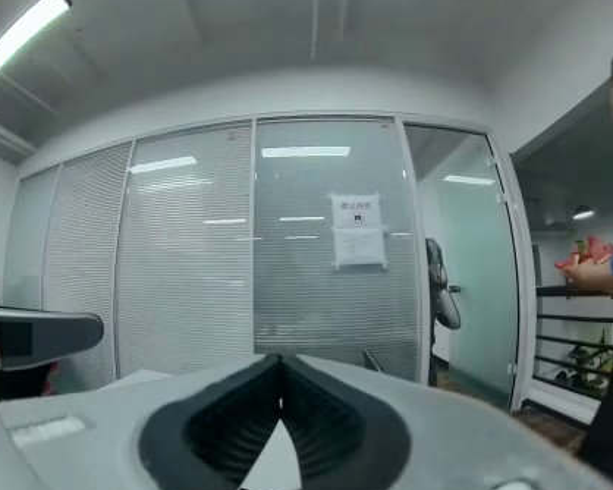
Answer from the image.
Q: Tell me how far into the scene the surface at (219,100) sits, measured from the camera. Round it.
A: 6ft
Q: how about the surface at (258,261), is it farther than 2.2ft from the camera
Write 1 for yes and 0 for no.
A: 1
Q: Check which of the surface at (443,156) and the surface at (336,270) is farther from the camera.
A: The surface at (443,156)
